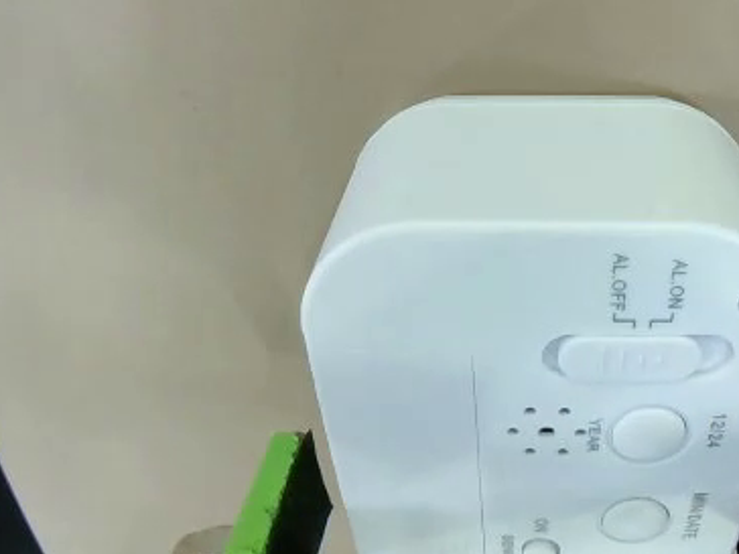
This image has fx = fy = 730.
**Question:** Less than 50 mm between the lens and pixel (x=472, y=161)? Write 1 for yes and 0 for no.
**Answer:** 0

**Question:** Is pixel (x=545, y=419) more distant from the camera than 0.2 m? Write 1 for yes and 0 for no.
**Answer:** 0

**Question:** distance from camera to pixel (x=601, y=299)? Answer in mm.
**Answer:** 84 mm

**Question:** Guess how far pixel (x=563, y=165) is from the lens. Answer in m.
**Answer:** 0.091 m

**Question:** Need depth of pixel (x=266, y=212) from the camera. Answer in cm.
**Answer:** 14.7 cm

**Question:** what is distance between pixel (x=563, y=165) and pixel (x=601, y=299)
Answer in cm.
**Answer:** 1.9 cm

